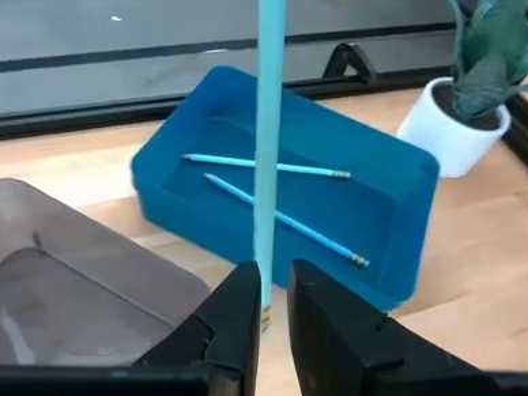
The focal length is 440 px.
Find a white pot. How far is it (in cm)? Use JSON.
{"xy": [430, 131], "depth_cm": 49.6}
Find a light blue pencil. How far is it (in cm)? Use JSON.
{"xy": [304, 229], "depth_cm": 43.9}
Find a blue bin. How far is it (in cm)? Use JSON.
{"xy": [368, 211], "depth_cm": 47.4}
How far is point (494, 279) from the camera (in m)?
0.45
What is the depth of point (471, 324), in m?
0.41
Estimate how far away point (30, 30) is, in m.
2.04
